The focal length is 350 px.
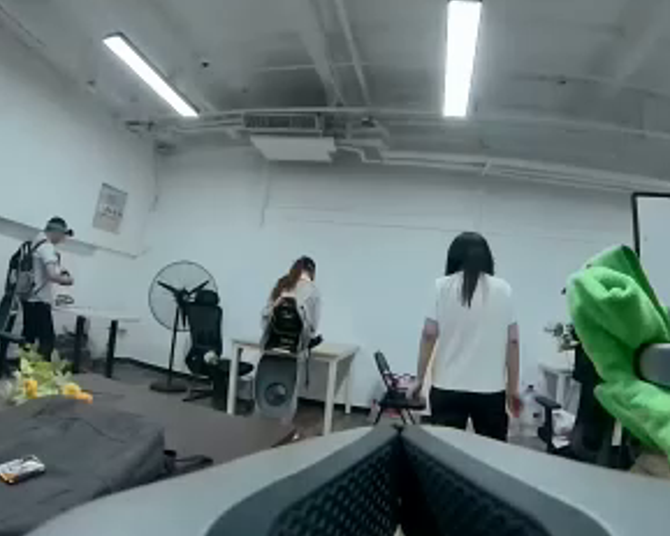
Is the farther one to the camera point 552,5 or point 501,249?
point 501,249

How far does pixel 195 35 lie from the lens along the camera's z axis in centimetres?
288.4

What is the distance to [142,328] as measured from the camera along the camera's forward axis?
4.271 metres

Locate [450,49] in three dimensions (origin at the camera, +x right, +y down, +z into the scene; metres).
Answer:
(0.693, -1.381, 1.892)

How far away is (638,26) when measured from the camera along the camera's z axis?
6.140 ft

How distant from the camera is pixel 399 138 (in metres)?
3.810

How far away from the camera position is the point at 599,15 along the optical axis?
1.935m

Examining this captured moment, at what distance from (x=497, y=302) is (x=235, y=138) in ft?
13.418

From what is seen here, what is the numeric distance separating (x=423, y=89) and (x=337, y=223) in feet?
5.825

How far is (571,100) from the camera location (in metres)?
3.013

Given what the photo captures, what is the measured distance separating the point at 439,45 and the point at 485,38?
1.381 ft

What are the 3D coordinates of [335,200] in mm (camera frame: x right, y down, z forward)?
(-8, -795, 4093)

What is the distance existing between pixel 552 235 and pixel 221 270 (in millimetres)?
3928

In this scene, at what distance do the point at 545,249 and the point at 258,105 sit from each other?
3.731 meters

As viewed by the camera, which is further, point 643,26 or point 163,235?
point 163,235

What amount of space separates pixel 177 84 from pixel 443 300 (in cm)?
357.9

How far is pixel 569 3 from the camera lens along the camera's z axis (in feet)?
6.386

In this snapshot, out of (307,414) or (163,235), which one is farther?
(163,235)

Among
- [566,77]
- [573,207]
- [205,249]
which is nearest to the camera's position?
[566,77]

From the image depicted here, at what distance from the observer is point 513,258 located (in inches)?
136.49

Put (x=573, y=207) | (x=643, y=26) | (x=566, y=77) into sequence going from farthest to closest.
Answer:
1. (x=573, y=207)
2. (x=566, y=77)
3. (x=643, y=26)

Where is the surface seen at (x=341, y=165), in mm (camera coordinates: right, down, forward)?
(68, -1236, 4140)

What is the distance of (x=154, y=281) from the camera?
11.817 feet
